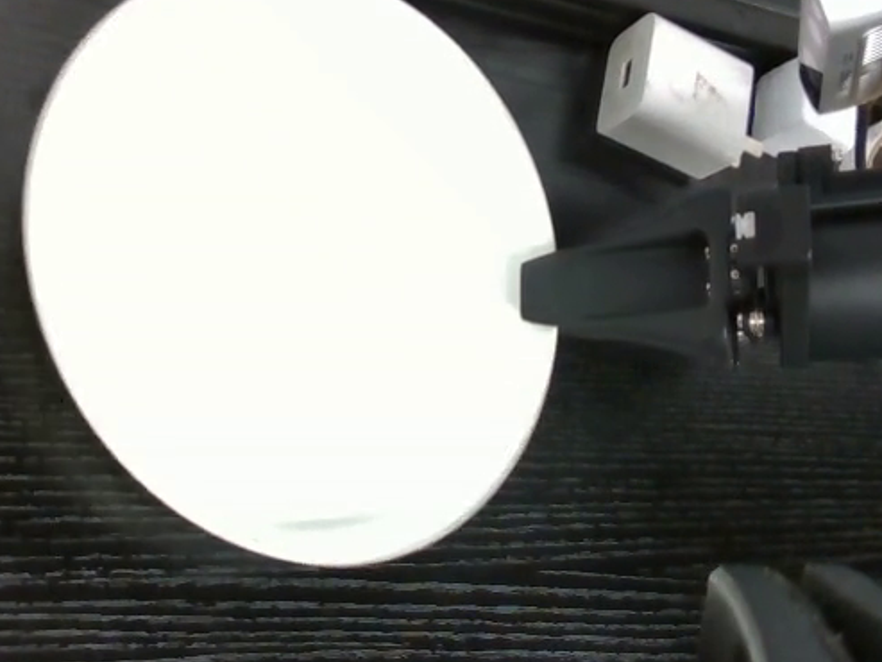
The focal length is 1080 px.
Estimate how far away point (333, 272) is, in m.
0.373
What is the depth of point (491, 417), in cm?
37.8
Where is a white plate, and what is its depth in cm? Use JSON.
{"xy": [287, 203], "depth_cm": 36.8}
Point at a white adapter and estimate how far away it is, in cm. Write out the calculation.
Pixel: (675, 92)
Opposite edges: (607, 63), (747, 133)
Apparent span = sqrt((747 - 607)^2 + (133 - 63)^2) = 157 px
Actual span: about 6.5 cm
Distance = focal length * actual span / apparent span = 1080 * 6.5 / 157 = 44.7 cm
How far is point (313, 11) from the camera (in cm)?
35.7
